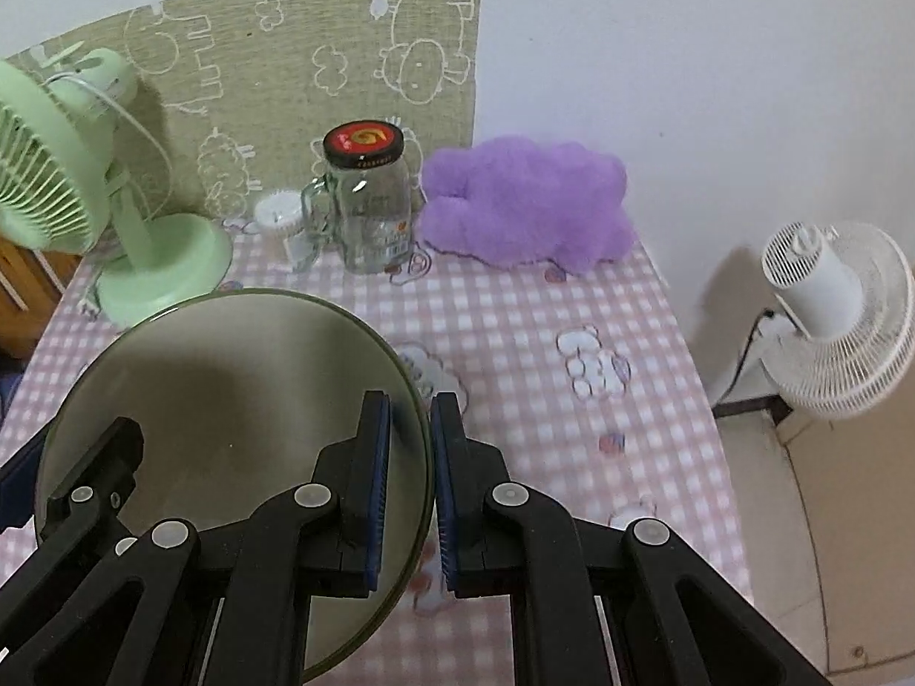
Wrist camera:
<question>In pixel coordinates, is x of the dark lid minus x of the purple plush toy positive or negative?</question>
<answer>Negative.</answer>
<question>When the dark lid is pulled away from the purple plush toy, which side of the dark lid goes last, right or left?</question>
<answer>Right.</answer>
